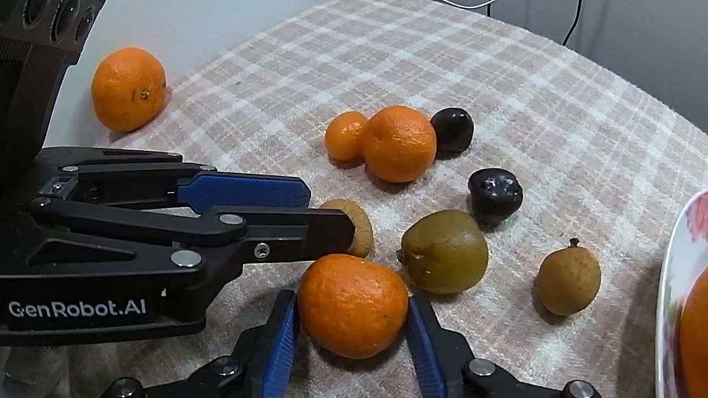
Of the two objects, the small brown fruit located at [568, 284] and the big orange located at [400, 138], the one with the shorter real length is the small brown fruit.
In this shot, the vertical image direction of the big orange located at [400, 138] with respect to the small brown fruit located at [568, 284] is up.
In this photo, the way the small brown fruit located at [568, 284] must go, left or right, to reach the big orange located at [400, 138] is left.
